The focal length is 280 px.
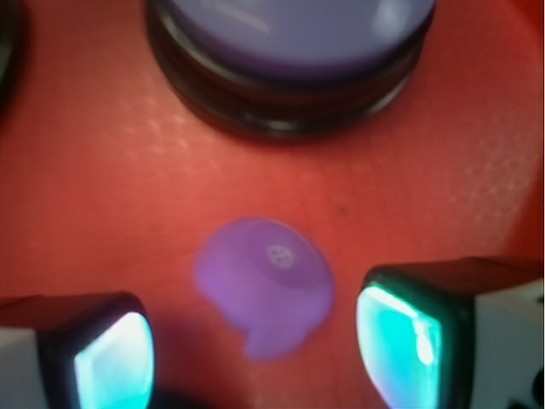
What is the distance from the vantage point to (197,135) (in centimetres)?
9.0

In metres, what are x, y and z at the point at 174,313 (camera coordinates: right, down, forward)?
(-0.026, 0.033, 0.086)

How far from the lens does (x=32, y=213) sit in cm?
8.8

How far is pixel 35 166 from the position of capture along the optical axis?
0.089 m

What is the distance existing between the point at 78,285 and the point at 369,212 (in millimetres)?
96

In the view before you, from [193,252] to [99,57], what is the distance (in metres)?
0.075

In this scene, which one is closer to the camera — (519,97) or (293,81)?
(293,81)

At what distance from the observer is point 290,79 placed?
0.224ft

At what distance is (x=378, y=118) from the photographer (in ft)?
0.300

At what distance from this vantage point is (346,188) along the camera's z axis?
90 mm

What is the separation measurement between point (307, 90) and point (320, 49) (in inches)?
0.40

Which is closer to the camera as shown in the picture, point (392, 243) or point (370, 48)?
point (370, 48)

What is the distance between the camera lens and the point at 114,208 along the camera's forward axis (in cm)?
8.9

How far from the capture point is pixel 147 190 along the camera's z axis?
3.51 inches

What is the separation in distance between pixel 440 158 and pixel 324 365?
0.077m

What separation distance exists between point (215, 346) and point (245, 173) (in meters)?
0.055

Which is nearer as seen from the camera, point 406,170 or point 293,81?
point 293,81

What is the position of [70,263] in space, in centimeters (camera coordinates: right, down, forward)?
(-6.1, 1.8, 8.7)

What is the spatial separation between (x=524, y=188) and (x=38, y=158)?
0.168 m

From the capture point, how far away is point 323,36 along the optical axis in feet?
0.210

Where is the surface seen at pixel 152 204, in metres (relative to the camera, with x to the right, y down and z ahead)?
(-0.034, -0.001, 0.089)
